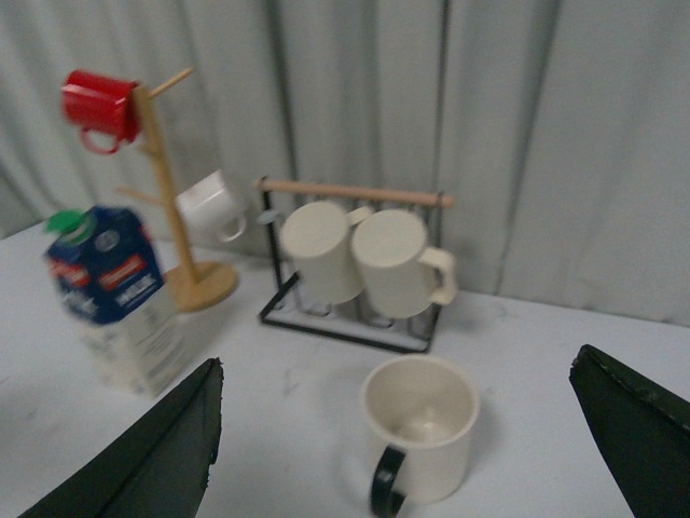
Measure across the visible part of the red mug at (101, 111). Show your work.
Actual size ~ 8.0 cm
Edge pixels: (63, 113), (135, 111)
Size in the image = sqrt((135 - 63)**2 + (113 - 111)**2) = 72 px
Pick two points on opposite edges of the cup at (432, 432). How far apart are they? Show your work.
Actual size ~ 7.7 cm
Edge pixels: (368, 438), (470, 430)
Size in the image = sqrt((470 - 368)**2 + (438 - 430)**2) = 102 px
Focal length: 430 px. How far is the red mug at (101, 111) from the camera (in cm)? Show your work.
Distance from the camera = focal length * actual size / size in the image = 430 * 8.0 / 72 = 47.8 cm
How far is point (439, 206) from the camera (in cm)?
45.9
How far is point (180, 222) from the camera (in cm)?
59.9
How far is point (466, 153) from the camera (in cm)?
48.0
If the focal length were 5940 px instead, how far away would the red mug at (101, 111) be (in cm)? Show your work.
Distance from the camera = focal length * actual size / size in the image = 5940 * 8.0 / 72 = 660.0 cm
